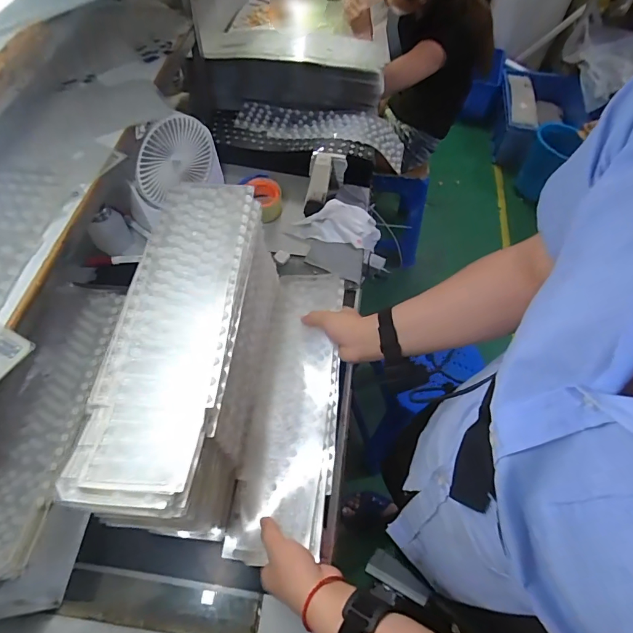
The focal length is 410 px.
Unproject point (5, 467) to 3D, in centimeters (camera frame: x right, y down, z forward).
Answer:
(-42.6, 20.6, 56.8)

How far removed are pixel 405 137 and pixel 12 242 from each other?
1427 mm

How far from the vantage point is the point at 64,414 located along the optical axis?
1.995 feet

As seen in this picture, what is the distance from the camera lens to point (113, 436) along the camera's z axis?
0.393 metres

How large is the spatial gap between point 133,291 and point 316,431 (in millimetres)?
312

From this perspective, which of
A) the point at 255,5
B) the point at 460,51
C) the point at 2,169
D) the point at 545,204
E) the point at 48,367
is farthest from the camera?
the point at 255,5

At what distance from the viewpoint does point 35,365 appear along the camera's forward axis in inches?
26.17

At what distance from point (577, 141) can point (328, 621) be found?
2.726m

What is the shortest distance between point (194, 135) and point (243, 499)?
66.0 centimetres

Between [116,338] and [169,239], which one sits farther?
[169,239]

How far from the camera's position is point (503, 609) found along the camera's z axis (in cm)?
34.8

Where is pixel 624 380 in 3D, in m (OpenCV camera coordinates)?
(0.168, 0.035, 0.226)

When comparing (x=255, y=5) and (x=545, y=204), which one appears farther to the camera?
(x=255, y=5)

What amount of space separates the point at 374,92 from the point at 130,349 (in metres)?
0.896

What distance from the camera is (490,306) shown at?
515mm

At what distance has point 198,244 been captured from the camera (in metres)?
0.534

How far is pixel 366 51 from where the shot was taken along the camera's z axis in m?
1.107

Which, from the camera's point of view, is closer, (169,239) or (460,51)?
(169,239)

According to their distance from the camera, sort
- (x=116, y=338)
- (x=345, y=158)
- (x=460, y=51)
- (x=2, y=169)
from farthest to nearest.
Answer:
1. (x=460, y=51)
2. (x=345, y=158)
3. (x=2, y=169)
4. (x=116, y=338)

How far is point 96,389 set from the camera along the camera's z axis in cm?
42.5

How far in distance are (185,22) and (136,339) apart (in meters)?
0.706

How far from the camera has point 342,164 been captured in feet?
2.991

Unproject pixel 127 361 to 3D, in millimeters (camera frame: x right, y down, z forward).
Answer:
(-203, 48, 443)
